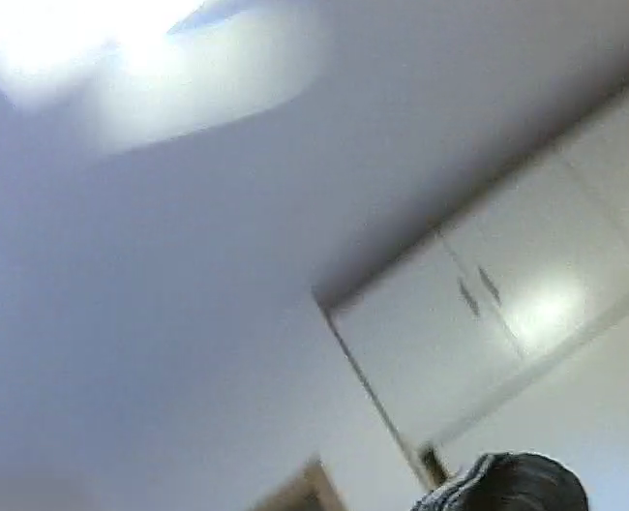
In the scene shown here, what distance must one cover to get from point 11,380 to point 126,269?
0.548 m

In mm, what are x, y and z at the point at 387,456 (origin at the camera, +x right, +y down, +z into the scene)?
(215, 599, 2099)

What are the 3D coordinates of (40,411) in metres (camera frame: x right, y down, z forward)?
(-0.942, 0.489, 2.295)

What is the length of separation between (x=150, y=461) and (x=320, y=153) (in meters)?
1.295

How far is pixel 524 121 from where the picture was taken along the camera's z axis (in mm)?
2257

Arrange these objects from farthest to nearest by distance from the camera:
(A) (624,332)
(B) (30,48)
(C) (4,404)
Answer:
(C) (4,404) → (A) (624,332) → (B) (30,48)

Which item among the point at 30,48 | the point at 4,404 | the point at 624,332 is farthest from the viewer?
the point at 4,404

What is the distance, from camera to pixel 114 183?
1.876m

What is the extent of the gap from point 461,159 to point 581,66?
1.630 feet

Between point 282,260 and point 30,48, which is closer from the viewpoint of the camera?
point 30,48

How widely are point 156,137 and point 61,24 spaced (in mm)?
429

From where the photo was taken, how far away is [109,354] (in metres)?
2.275

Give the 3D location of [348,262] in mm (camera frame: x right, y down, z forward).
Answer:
(113, 24, 2410)

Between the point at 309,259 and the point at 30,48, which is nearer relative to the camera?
the point at 30,48

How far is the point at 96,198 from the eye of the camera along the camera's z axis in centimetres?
188.2

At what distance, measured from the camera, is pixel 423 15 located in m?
1.869

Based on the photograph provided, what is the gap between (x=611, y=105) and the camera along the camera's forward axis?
212.1 centimetres

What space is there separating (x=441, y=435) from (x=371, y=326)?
0.436m

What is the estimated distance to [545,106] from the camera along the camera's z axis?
223.7 cm

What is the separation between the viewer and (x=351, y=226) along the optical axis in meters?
2.314

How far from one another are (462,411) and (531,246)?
0.535m

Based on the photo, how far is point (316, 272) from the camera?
2.391 meters
